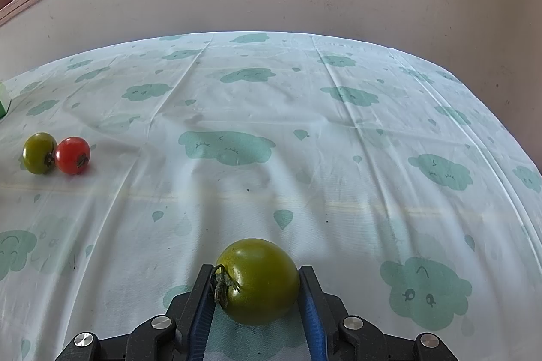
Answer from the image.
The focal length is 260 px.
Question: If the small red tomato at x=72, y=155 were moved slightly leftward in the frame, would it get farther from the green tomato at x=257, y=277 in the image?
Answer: yes

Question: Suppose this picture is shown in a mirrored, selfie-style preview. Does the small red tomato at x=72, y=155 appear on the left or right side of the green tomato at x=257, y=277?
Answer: right

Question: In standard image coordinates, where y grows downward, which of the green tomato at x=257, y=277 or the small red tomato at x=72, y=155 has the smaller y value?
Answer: the small red tomato

